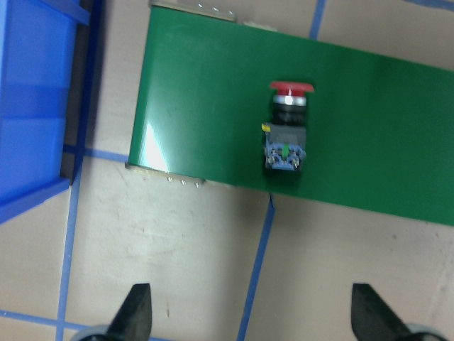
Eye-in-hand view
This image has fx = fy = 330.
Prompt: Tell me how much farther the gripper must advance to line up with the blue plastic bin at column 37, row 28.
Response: The blue plastic bin at column 37, row 28: 0.150 metres.

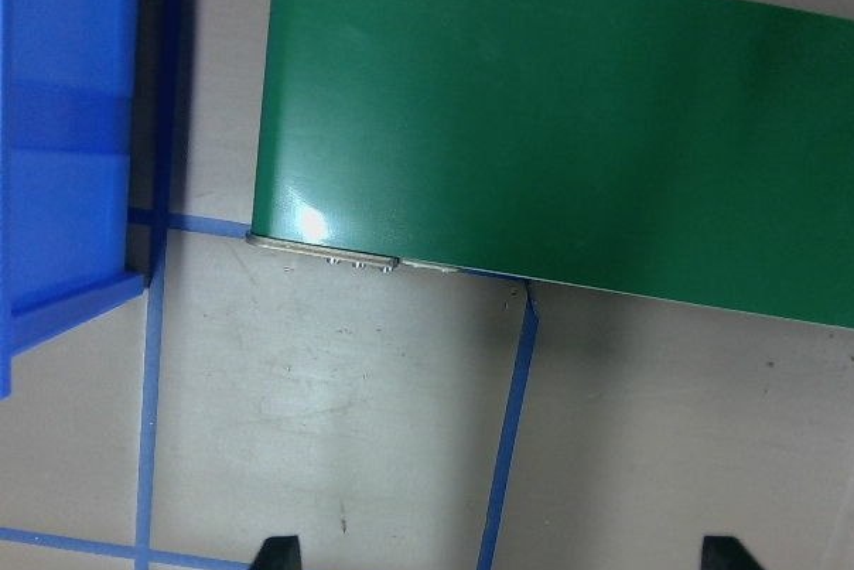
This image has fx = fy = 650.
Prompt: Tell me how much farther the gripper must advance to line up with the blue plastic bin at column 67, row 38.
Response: The blue plastic bin at column 67, row 38: 0.170 metres.

